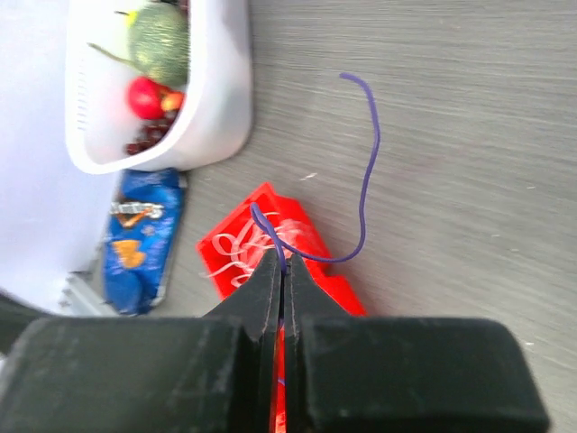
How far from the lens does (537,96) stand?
35.1 cm

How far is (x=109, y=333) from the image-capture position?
33 mm

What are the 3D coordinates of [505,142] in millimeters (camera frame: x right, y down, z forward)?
(223, -76, 362)

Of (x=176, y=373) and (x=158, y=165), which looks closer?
(x=176, y=373)

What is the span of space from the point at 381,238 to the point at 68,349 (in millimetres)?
412

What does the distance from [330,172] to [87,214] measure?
58.4 cm

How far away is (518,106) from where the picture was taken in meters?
0.36

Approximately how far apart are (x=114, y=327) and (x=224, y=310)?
0.174 ft

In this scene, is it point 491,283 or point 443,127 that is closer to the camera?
point 491,283

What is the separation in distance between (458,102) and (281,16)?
30.1 centimetres

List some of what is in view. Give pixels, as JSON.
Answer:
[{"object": "purple cable", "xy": [364, 194]}]

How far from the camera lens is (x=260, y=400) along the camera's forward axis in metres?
0.07

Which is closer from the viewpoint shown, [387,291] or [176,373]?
[176,373]

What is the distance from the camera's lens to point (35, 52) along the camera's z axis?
596mm

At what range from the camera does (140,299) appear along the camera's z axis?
23.34 inches

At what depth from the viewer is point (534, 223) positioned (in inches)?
13.52

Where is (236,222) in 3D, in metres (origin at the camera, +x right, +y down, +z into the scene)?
(-0.069, 0.008, 0.456)

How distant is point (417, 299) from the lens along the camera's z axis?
396 millimetres
